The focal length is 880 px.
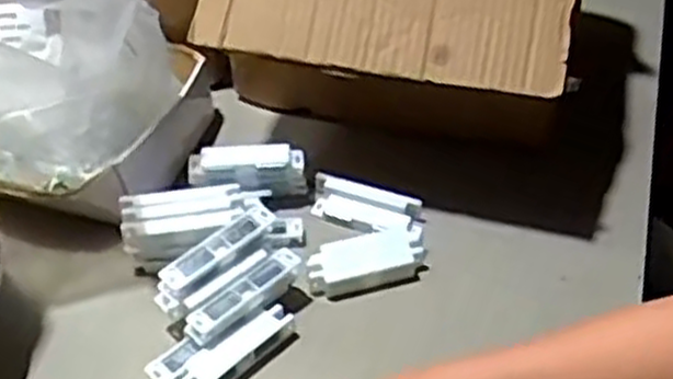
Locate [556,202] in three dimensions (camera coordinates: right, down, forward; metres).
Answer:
(0.190, 0.011, 0.747)

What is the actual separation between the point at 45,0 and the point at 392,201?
0.32m

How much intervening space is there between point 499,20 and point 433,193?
0.16 metres

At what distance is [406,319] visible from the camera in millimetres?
683

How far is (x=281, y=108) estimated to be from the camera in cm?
83.9

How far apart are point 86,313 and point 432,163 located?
0.32 metres

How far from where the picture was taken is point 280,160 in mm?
720

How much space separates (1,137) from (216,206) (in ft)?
0.53

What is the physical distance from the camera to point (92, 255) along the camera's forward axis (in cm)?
70.3

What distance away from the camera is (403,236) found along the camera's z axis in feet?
2.29

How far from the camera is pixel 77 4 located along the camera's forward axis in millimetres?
706

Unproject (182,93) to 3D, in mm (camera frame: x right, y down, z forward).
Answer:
(-135, -84, 777)

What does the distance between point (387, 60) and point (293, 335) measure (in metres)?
0.22

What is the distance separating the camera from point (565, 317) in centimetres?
69.1

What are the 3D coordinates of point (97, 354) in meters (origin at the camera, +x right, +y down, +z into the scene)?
(-0.170, 0.118, 0.631)

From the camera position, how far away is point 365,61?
66.5 cm

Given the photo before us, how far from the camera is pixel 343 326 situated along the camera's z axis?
0.68 m

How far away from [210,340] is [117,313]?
8.8 cm
